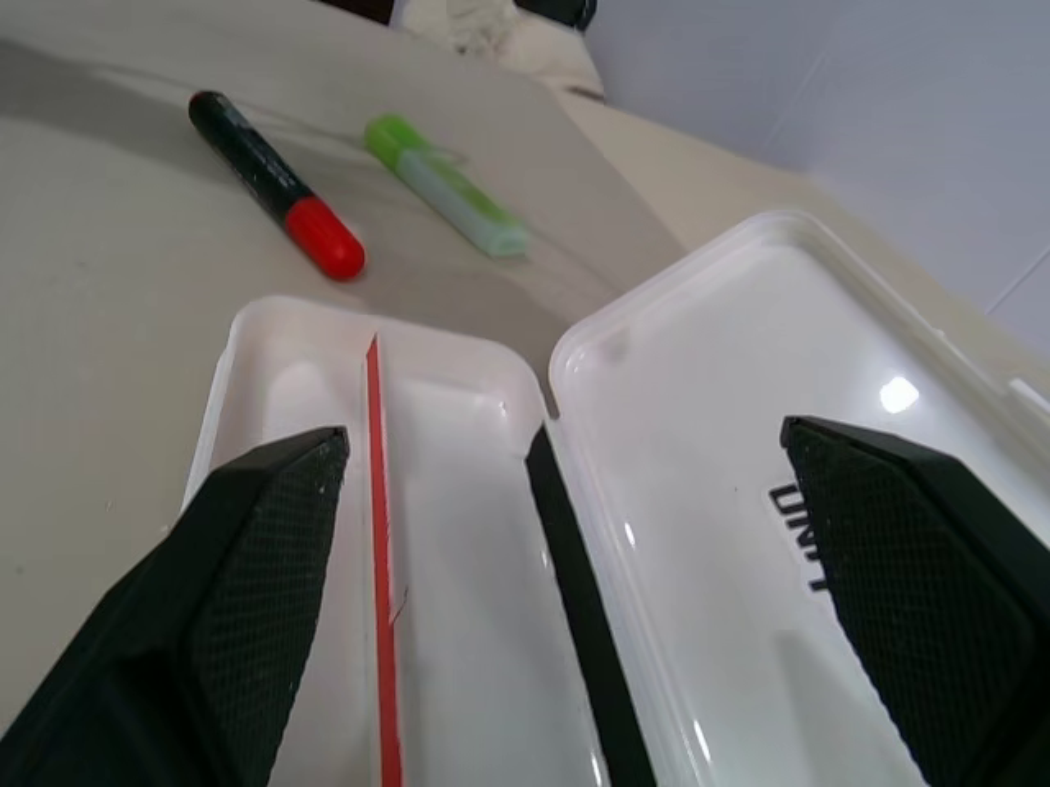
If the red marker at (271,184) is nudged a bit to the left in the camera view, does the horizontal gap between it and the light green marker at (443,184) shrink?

No.

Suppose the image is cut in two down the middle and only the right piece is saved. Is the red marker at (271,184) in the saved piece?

No.

